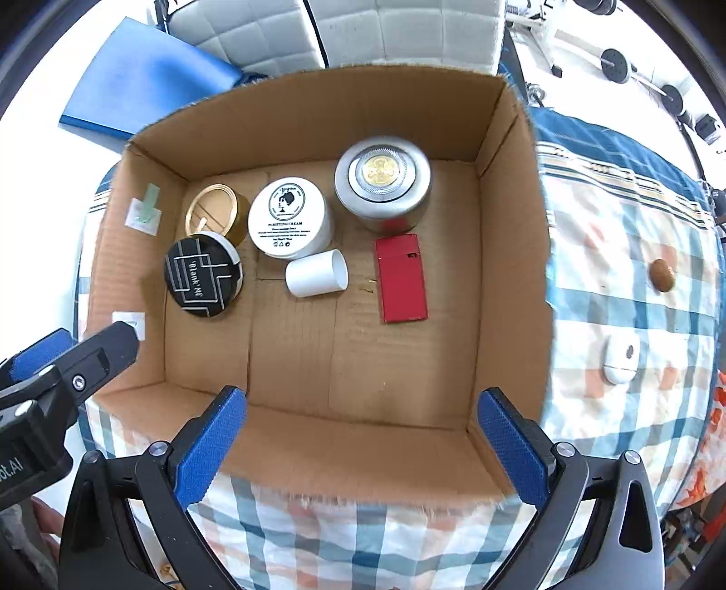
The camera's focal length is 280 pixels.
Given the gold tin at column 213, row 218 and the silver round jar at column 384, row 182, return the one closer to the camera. silver round jar
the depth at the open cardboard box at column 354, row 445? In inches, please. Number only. 7.1
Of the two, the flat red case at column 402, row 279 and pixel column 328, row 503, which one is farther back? flat red case at column 402, row 279
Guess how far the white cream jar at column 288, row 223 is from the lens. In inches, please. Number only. 8.0
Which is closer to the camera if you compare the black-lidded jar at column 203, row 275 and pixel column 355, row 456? pixel column 355, row 456
